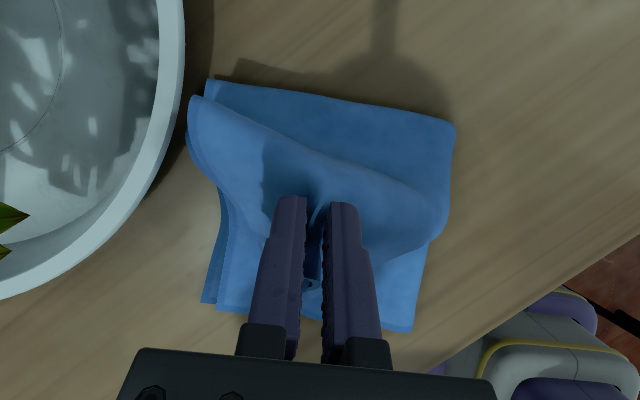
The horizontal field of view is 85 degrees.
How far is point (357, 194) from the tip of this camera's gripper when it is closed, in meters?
0.02

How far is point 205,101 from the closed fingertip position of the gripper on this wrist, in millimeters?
70

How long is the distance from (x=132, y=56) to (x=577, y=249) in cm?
31.4

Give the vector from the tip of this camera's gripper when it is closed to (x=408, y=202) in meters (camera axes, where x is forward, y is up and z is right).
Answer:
(0.034, 0.005, 0.043)

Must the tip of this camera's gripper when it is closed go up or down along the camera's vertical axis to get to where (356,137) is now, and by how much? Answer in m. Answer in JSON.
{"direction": "up", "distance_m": 0.042}

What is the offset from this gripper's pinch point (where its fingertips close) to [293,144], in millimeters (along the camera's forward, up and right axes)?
(8, 28, -9)

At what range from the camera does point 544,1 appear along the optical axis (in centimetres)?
20.6

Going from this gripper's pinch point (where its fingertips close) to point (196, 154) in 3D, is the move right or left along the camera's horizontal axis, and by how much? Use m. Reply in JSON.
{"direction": "left", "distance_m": 0.052}

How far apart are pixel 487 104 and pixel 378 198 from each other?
12.3 cm

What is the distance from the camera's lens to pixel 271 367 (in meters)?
0.07

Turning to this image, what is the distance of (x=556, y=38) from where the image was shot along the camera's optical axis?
211 mm

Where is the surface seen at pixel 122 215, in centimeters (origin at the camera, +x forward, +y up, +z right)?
(18.2, -0.8, -10.3)

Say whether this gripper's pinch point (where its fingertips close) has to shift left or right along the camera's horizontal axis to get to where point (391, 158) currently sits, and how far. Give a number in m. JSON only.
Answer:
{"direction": "right", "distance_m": 0.043}

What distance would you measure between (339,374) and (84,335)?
24.9 cm

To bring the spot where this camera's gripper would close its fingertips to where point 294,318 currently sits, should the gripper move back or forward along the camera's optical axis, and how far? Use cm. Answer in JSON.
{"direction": "back", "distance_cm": 4.5}

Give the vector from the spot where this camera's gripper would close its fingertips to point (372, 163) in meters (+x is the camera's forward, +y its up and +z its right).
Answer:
(0.069, 0.027, 0.032)

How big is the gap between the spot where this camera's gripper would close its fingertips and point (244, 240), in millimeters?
108

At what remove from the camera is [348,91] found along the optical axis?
21.2cm

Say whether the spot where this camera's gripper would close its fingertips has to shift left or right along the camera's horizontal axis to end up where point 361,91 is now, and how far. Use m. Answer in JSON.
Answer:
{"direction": "right", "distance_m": 0.027}

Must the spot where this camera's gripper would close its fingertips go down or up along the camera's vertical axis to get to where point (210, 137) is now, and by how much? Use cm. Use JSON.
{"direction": "up", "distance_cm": 3.2}
